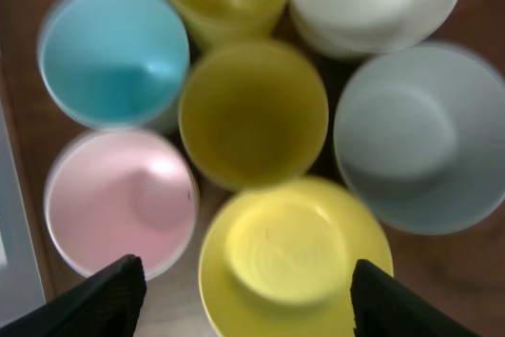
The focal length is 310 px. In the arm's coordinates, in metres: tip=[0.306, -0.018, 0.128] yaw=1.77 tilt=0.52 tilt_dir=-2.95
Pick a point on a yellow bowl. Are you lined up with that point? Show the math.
Yellow bowl: pixel (268, 260)
Going straight down, the gripper lands at: (243, 233)
Offset right in the picture ~ 0.018 m
Offset up in the picture ~ -0.020 m
Picture right, in the arm's axes = (cos(yaw), sin(yaw)) = (cos(1.77), sin(1.77)) = (-0.198, 0.980)
Picture up, in the arm's axes = (-sin(yaw), cos(yaw)) = (-0.980, -0.198)
Move = offset right * picture right + offset up * picture up = 0.018 * (-0.198, 0.980) + (-0.020) * (-0.980, -0.198) = (0.016, 0.022) m
Goal = tip + move = (0.306, -0.018) + (0.016, 0.022) = (0.322, 0.004) m
Distance to move = sqrt(0.016**2 + 0.022**2) = 0.027 m
Lined up (within 0.02 m)? 0.027 >= 0.02, so no
